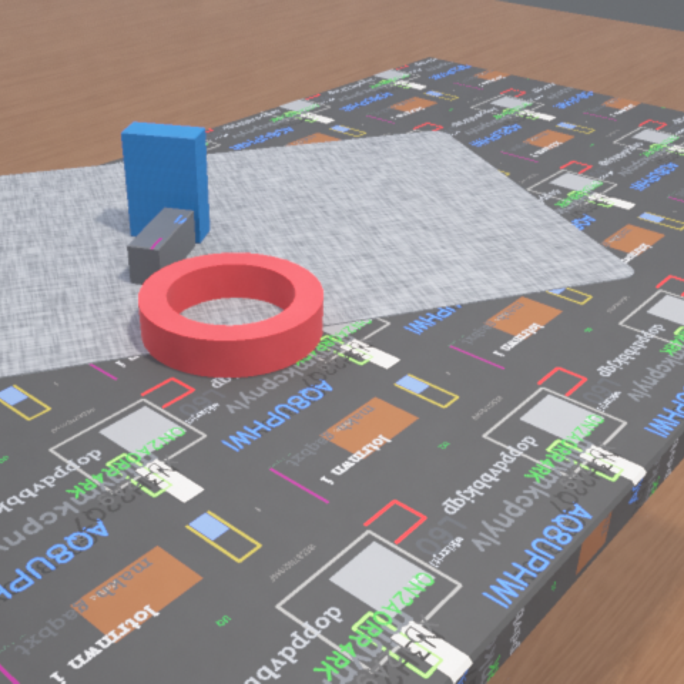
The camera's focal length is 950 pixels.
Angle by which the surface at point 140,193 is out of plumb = 0°
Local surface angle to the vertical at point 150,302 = 90°
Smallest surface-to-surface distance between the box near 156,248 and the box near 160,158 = 0.4 centimeters
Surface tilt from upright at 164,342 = 0°
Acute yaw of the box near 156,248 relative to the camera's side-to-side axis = 78°
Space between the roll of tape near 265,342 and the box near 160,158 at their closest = 6.6 centimeters
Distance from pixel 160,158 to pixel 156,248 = 7.8 centimeters
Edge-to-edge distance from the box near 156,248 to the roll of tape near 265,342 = 1.6 centimeters
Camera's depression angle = 31°
